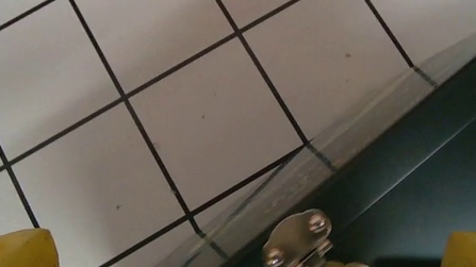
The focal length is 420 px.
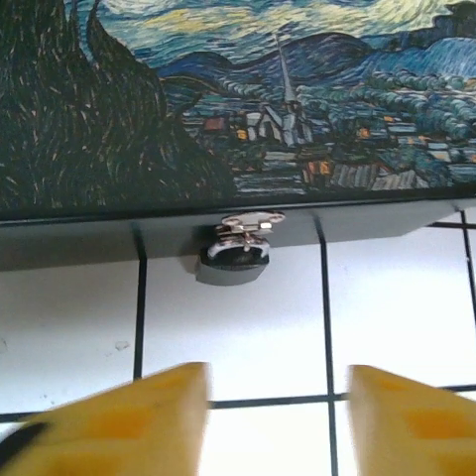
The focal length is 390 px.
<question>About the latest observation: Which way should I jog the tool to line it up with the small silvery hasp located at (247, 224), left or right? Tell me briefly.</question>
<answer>The small silvery hasp located at (247, 224)? left.</answer>
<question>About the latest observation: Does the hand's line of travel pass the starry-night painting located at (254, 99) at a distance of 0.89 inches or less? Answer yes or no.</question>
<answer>No.</answer>
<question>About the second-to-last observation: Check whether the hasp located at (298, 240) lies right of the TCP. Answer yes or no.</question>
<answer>Yes.</answer>
